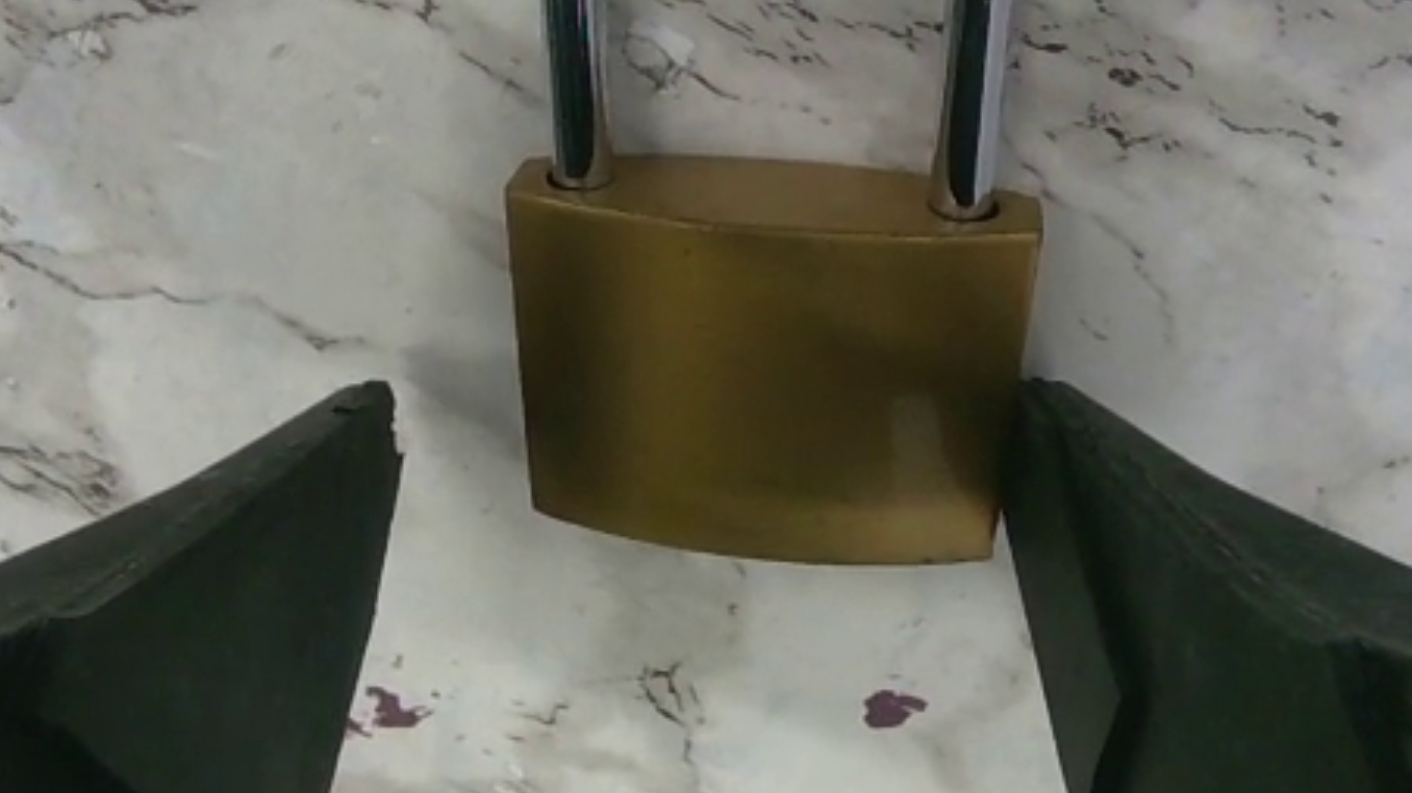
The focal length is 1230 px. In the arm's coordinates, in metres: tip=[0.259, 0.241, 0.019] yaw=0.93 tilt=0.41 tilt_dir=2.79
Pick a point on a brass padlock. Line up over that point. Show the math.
Brass padlock: at (776, 348)
Going straight down, the gripper lands at: (705, 409)
Offset right in the picture ≈ 0.009 m
Offset up in the picture ≈ 0.016 m
Picture right, in the arm's axes = (cos(yaw), sin(yaw)) = (cos(0.93), sin(0.93)) = (0.598, 0.802)
Picture up, in the arm's axes = (-sin(yaw), cos(yaw)) = (-0.802, 0.598)
Move = offset right · picture right + offset up · picture up = 0.009 · (0.598, 0.802) + 0.016 · (-0.802, 0.598) = (-0.007, 0.017) m
New position = tip + move = (0.259, 0.241) + (-0.007, 0.017) = (0.252, 0.258) m
Distance to move = √((-0.007)² + 0.017²) = 0.018 m
Lined up before the move (within 0.02 m)? 0.018 < 0.02, so yes
